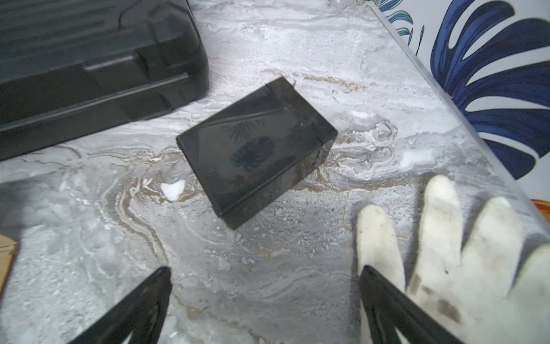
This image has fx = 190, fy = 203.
**Say the depth of the small black box @ <256, 148>. In cm, please.**
14.2 cm

**Where along the depth axis is the white glove @ <447, 253>, counting from the camera? In cm, please.**
14.2 cm

**Pick the farther one: the surface at <352, 310> or the surface at <373, 314>.**
the surface at <352, 310>

**Which object lies further away from the lens, the surface at <120, 297> or the surface at <448, 19>?**
the surface at <448, 19>

**Calculate the distance from the white glove @ <447, 253> to the small black box @ <256, 148>. In cm, please.**
15.9 cm

**From where this photo was taken, how far away is the surface at <377, 279>? In cm, please.**
8.2 cm

**Check: the surface at <252, 37> nearer than 10 cm to camera? Return a boolean.**
false

**Checking: how far is the surface at <280, 291> from my camera right now? In cm, please.**
13.9 cm

